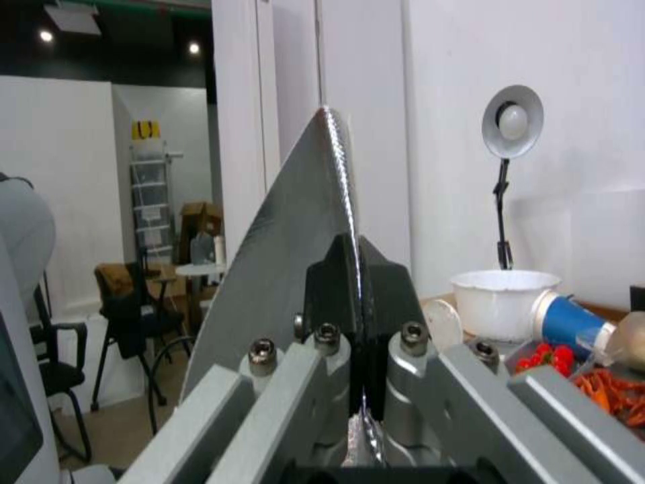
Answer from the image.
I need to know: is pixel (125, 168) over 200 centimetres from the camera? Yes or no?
yes
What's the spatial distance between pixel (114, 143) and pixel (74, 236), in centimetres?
about 73.2 centimetres
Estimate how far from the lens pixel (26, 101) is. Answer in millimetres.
about 2817 millimetres
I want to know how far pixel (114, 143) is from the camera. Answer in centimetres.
about 307.6 centimetres
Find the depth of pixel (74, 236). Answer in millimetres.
about 2922 millimetres
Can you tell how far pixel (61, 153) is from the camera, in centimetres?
about 290.2 centimetres
